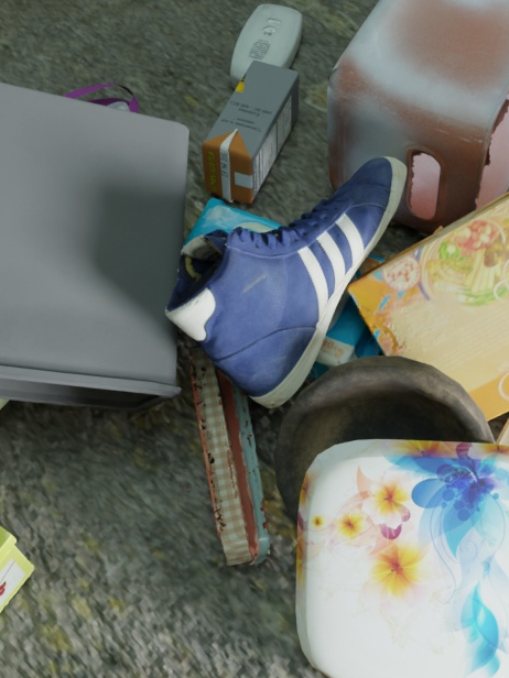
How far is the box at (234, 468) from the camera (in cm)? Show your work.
Edges: (201, 350), (240, 565)
Real size ≈ 17.4 cm
Apparent size = √((240 - 201)² + (565 - 350)²) = 219 px
Focal length ≈ 1010 px
Distance from the camera = focal length × real size / apparent size = 1010 × 17.4 / 219 = 80.2 cm
